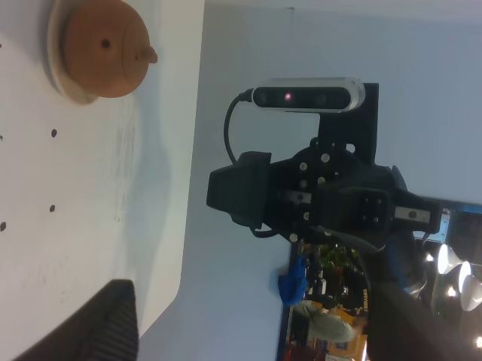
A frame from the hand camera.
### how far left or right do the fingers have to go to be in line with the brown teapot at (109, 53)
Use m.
Left 0.115 m

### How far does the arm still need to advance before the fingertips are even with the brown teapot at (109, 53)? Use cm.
29.5 cm

